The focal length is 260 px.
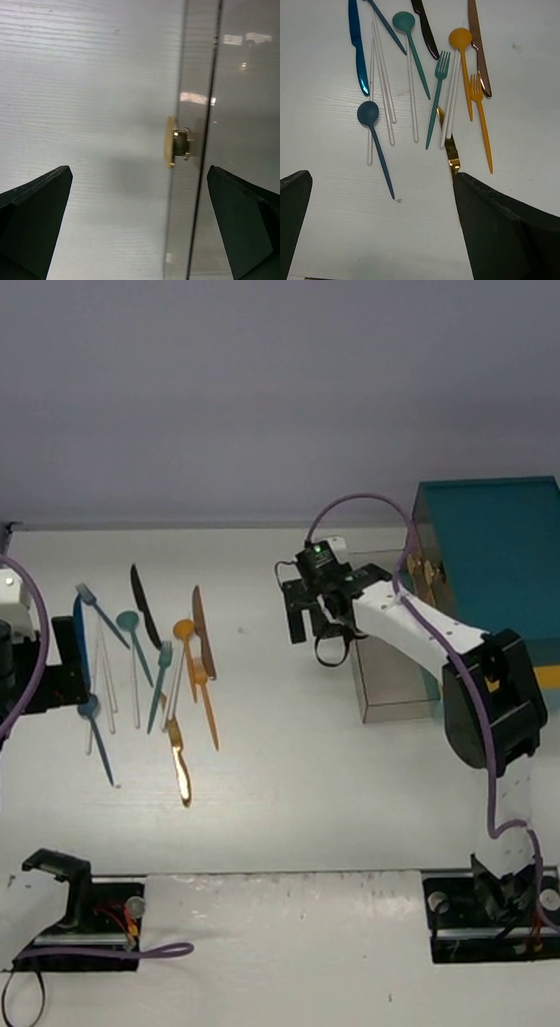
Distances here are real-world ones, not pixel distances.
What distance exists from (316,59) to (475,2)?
0.32 meters

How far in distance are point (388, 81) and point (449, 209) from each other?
0.25 metres

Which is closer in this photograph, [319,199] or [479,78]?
[319,199]

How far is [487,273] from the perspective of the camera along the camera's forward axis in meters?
0.10

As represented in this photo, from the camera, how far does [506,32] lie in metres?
0.50

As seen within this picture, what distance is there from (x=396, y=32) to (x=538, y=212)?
450mm

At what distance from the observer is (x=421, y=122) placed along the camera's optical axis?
45.4cm

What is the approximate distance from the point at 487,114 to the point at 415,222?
8.96 inches

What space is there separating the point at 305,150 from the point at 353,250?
188 millimetres

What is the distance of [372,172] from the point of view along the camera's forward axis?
0.43m

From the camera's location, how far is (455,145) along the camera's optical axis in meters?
0.46

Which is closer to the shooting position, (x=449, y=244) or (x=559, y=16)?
(x=449, y=244)

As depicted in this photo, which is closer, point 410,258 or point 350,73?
point 410,258

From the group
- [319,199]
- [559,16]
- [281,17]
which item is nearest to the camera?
[319,199]

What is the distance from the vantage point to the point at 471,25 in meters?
0.49

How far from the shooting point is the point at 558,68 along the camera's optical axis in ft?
1.65

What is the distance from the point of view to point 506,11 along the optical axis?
50.7cm

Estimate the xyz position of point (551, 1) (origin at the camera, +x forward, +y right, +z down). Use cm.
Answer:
(52.2, 25.0, -26.4)

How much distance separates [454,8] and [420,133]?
9.82 inches

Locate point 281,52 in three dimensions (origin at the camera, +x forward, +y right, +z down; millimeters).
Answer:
(441, -251, -161)

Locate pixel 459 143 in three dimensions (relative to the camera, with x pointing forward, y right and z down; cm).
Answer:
(45.7, 6.9, 0.7)

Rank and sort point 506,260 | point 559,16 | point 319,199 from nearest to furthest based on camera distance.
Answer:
point 506,260 < point 319,199 < point 559,16

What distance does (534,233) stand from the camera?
0.07 m
